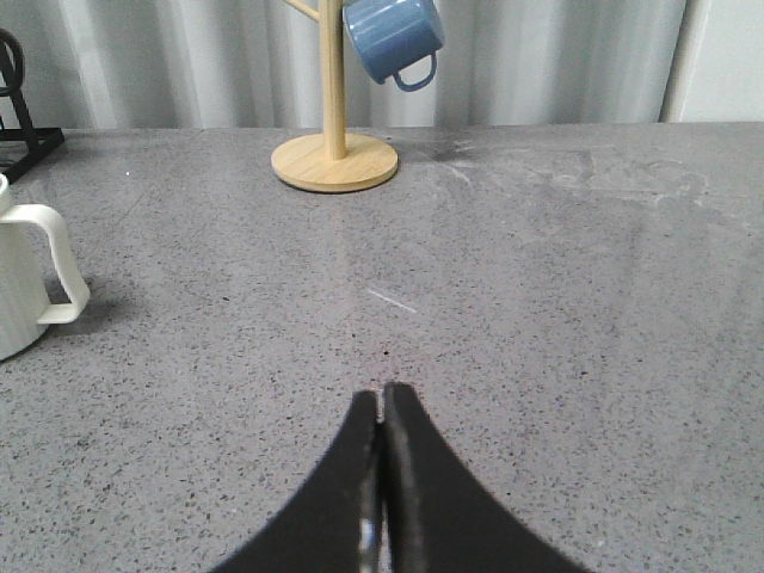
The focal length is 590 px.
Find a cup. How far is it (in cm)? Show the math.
Pixel: (394, 32)
Endpoints: (353, 45), (442, 45)
Size in the image = 442 - 353 = 89 px
Real size: about 7.9 cm
Distance from the camera = focal length * real size / size in the image = 590 * 7.9 / 89 = 52.4 cm
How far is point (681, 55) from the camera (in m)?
0.678
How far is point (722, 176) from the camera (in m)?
0.567
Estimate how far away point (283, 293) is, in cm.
41.2
